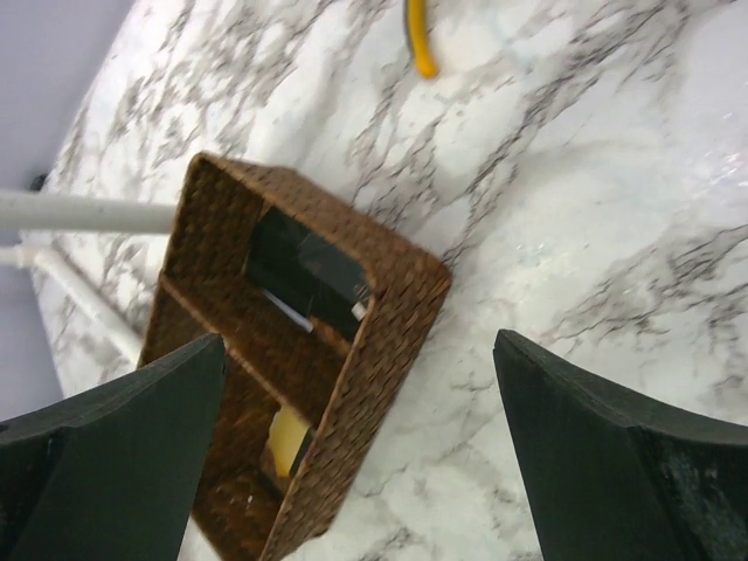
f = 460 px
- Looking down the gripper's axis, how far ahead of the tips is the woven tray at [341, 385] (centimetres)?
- Close to 4.2 centimeters.
